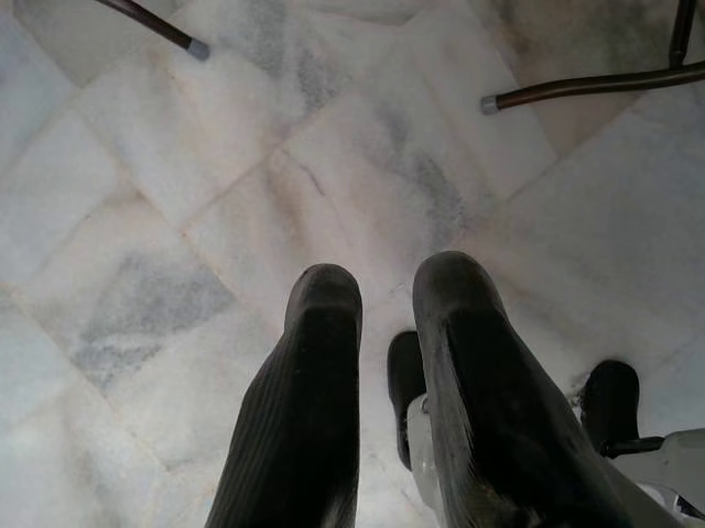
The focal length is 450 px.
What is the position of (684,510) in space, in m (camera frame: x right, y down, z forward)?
(0.290, 0.217, 0.401)

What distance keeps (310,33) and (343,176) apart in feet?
0.750

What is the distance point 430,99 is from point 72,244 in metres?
0.584

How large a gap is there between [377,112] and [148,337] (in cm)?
47.9

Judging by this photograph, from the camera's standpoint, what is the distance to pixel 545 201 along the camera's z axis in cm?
65.9

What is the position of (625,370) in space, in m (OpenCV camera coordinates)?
(0.380, 0.147, 0.636)

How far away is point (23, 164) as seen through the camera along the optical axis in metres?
0.684

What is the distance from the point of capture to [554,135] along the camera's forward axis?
663mm

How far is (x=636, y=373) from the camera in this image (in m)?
0.645

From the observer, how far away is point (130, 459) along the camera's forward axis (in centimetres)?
66.0

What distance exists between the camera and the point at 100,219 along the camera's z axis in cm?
67.6

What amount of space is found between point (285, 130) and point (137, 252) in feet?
0.950

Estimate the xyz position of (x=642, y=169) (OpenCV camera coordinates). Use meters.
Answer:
(0.419, -0.143, 0.656)

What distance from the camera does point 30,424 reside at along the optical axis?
666mm

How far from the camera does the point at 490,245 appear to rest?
65.8cm

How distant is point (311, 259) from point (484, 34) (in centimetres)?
42.9

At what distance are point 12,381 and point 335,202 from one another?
0.554 metres

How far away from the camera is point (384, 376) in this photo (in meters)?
0.657
